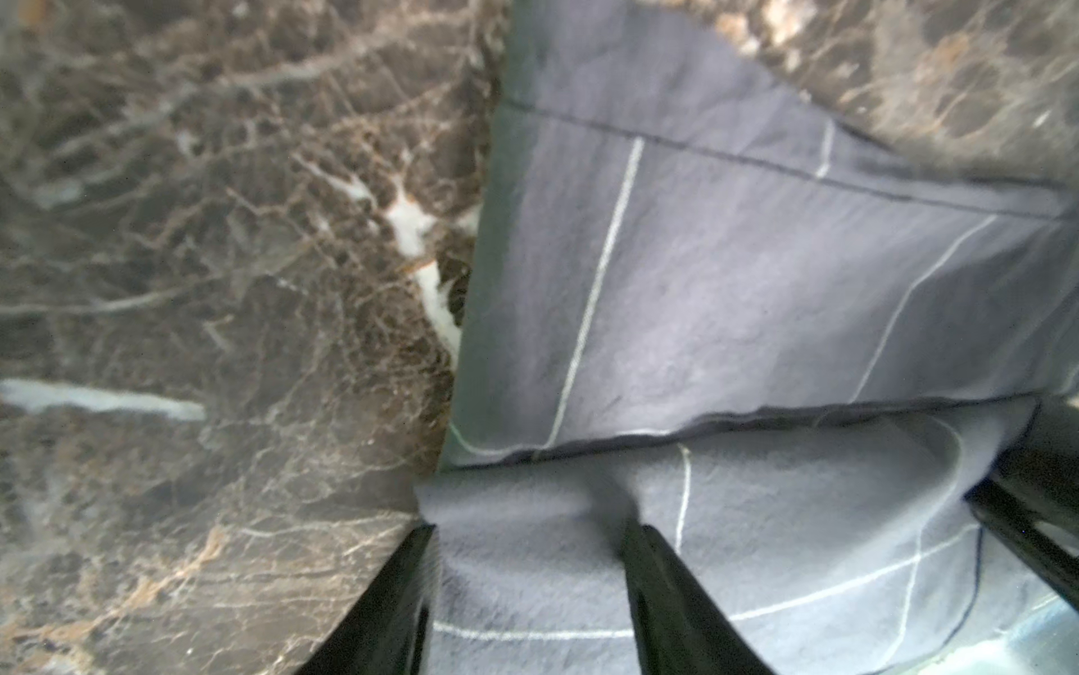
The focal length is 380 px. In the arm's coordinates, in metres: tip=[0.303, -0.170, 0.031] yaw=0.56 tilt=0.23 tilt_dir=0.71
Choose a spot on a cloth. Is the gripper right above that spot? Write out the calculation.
Cloth: pixel (770, 324)
Where the gripper would land: (530, 533)
Error right in the image ≈ 0.059 m
Error up in the image ≈ 0.049 m
Image right, in the arm's axes = (cos(yaw), sin(yaw)) = (cos(0.56), sin(0.56)) = (0.847, 0.531)
Image up, in the arm's axes = (-sin(yaw), cos(yaw)) = (-0.531, 0.847)
Move = error right × image right + error up × image up = 0.059 × (0.847, 0.531) + 0.049 × (-0.531, 0.847) = (0.024, 0.073) m
Goal = tip + move = (0.303, -0.170) + (0.024, 0.073) = (0.327, -0.097) m
Length of the move = √(0.024² + 0.073²) = 0.077 m
Lined up (within 0.02 m)? 0.077 ≥ 0.02, so no
